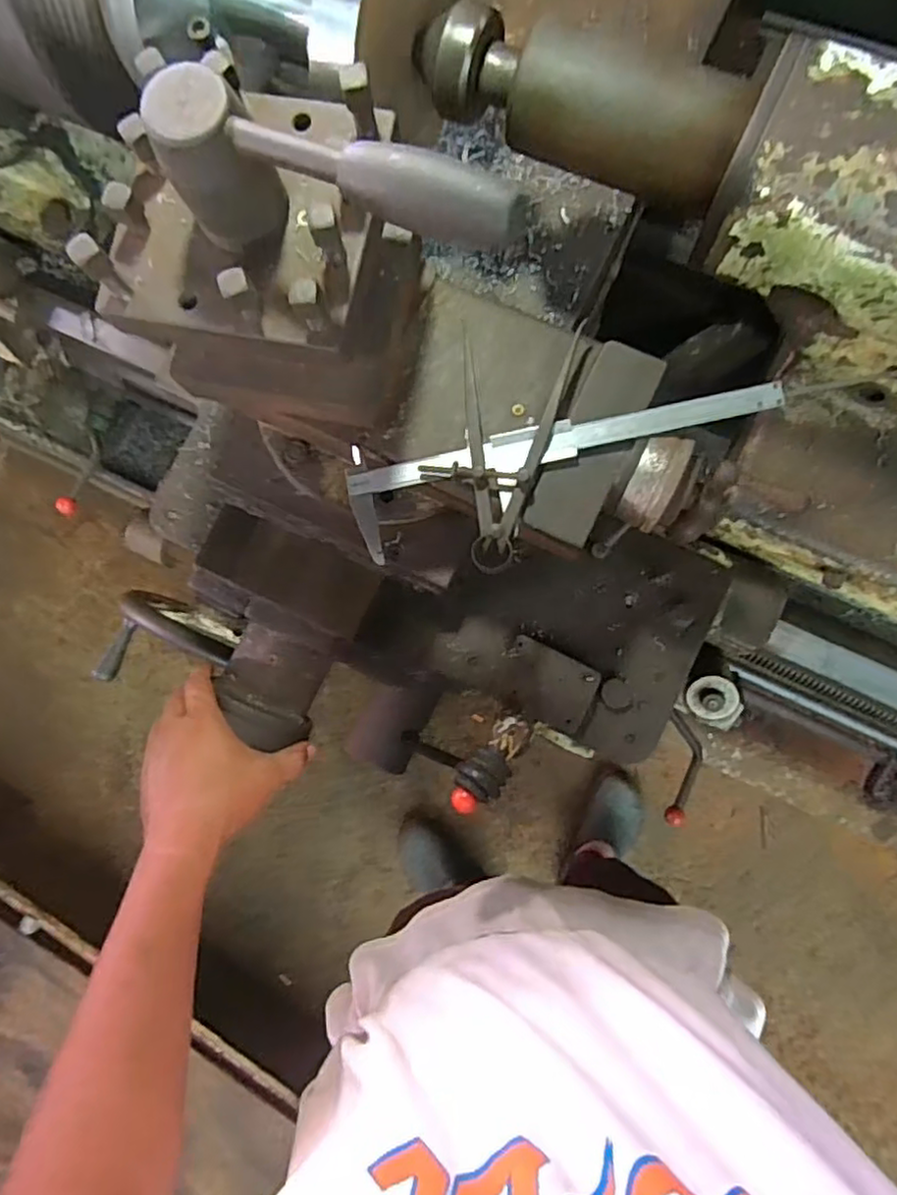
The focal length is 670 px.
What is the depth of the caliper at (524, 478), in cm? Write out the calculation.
Edge pixels: (583, 319), (501, 571)
Physical size ≈ 17.2 cm
Apparent size = sqrt((583 - 501)^2 + (571 - 319)^2) = 265 px
Distance = focal length * physical size / apparent size = 670 * 17.2 / 265 = 43.5 cm
